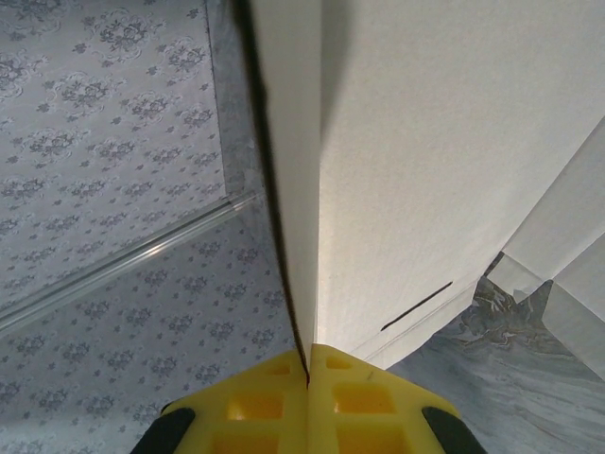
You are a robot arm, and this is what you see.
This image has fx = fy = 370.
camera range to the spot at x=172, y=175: 67 cm
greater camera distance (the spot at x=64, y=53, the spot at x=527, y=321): The spot at x=64, y=53
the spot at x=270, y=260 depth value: 81 cm
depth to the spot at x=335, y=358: 8 cm
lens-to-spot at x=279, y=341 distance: 78 cm
